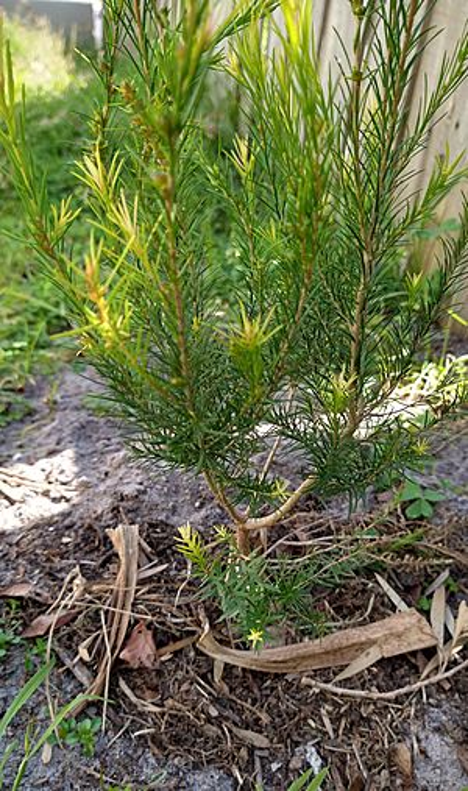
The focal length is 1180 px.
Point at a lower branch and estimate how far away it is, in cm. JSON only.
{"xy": [281, 510], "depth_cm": 78.4}
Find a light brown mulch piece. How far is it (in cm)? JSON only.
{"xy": [329, 646], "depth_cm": 83.8}
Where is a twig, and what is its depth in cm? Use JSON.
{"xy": [106, 668], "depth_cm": 82.9}
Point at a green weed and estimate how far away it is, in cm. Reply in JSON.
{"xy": [78, 734], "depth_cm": 79.8}
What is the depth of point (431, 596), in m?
0.897
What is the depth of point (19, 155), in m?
0.599
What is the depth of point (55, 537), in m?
0.938
